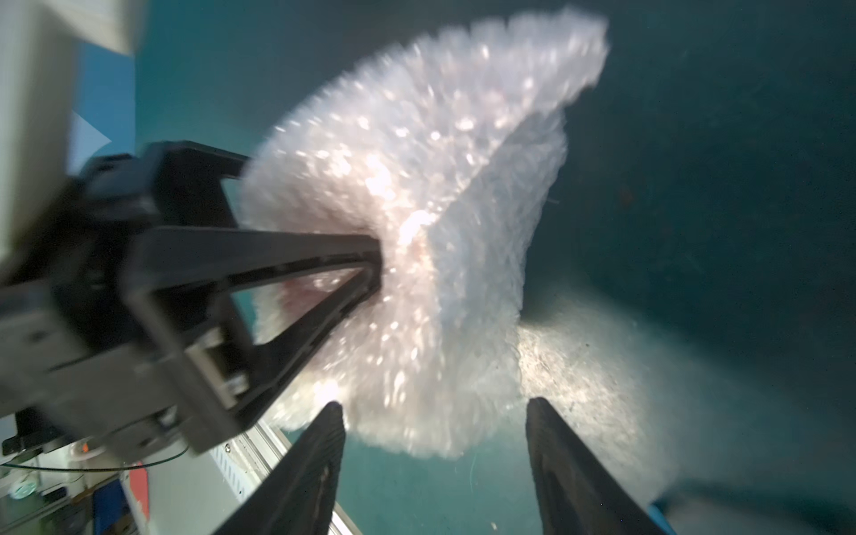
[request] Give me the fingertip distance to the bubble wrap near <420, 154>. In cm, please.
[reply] 7.9
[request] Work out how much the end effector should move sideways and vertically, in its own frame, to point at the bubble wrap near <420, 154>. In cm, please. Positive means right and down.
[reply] [-0.2, -7.6]
